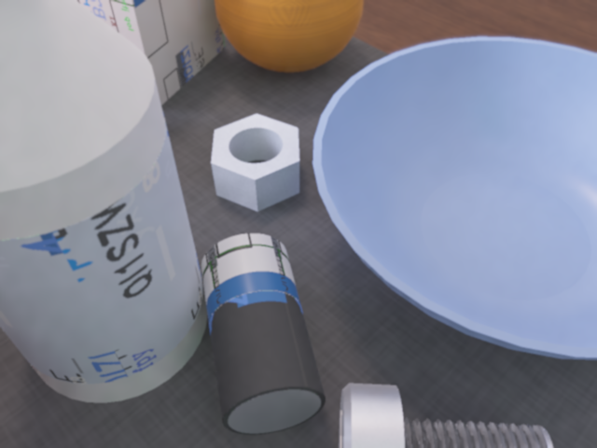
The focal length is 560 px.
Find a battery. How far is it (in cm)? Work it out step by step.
Location: (258, 337)
Edge pixels: (249, 233), (276, 431)
Apparent size = √((276 − 249)² + (431 − 233)²) = 200 px
Physical size ≈ 6.8 cm
Distance from the camera = focal length × physical size / apparent size = 560 × 6.8 / 200 = 19.0 cm
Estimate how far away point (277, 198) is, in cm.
25.6
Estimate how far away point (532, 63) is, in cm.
26.3
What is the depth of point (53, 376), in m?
0.185
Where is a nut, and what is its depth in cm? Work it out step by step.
Location: (256, 146)
Edge pixels: (212, 162), (298, 162)
Apparent size = 298 − 212 = 86 px
Physical size ≈ 3.8 cm
Distance from the camera = focal length × physical size / apparent size = 560 × 3.8 / 86 = 24.7 cm
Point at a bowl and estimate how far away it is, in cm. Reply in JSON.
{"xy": [474, 186], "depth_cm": 25.9}
